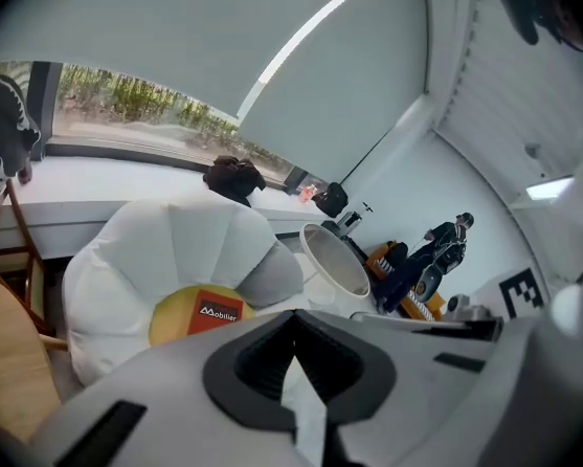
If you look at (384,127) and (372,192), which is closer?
(384,127)

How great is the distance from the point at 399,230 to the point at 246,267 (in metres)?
2.812

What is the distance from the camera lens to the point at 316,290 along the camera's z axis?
1.031m

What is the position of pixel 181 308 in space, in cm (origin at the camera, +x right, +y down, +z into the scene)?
(-37.7, 25.9, 44.8)

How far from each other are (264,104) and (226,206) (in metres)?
0.530

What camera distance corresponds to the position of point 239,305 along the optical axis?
540mm

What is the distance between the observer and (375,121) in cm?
130.7

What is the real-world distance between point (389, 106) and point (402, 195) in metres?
1.657

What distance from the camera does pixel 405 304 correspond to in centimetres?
200.2

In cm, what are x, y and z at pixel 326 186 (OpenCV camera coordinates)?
(42.1, -56.8, 185.2)

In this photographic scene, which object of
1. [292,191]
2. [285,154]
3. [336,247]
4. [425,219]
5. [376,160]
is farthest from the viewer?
[425,219]

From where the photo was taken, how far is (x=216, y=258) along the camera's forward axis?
59.8 centimetres

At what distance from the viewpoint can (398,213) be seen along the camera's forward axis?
2.481m

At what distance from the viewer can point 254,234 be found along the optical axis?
662 millimetres

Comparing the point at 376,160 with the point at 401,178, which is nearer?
the point at 376,160

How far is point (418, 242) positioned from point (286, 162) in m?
2.608

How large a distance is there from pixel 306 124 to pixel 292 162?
11.72 inches

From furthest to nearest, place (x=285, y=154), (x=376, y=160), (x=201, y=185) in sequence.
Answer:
1. (x=376, y=160)
2. (x=285, y=154)
3. (x=201, y=185)

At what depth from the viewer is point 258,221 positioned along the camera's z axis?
685 millimetres

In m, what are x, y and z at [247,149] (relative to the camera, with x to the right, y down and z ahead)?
(-0.305, -0.589, 0.999)

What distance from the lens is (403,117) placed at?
1.518 metres

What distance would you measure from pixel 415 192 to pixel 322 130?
2310 mm

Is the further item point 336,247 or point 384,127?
point 384,127
